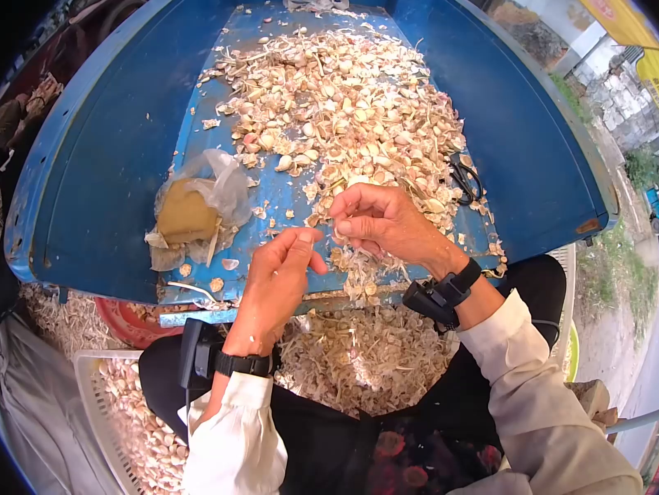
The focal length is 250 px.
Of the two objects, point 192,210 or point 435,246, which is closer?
point 435,246

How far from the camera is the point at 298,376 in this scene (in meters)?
0.513

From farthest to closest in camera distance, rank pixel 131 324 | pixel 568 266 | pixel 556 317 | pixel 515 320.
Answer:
pixel 568 266 > pixel 131 324 > pixel 556 317 > pixel 515 320

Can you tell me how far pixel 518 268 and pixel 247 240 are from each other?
0.458m

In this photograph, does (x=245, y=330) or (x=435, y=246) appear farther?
(x=435, y=246)

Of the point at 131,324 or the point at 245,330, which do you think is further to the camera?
the point at 131,324

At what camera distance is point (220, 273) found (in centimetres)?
33.9

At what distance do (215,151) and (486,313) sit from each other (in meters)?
0.404

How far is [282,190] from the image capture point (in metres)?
0.388

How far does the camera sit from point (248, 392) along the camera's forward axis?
18.9 centimetres

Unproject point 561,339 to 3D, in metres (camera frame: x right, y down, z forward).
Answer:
(0.728, 0.278, 0.502)

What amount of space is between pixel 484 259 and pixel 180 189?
52.0 cm

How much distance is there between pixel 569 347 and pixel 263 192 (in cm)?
129.0

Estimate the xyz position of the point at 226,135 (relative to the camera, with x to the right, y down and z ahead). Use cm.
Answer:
(-19.3, -21.0, 41.2)

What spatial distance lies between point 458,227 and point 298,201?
28.1cm

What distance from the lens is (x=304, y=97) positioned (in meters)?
0.459

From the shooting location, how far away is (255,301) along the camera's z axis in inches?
8.33

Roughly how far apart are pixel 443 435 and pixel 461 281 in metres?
0.249

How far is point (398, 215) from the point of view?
0.842 ft

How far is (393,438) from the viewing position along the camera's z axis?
294 mm

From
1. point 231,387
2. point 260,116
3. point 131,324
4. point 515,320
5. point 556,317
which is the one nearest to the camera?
point 231,387

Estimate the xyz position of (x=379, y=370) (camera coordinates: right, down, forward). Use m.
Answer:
(0.095, 0.235, 0.437)

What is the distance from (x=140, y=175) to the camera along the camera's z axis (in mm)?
284
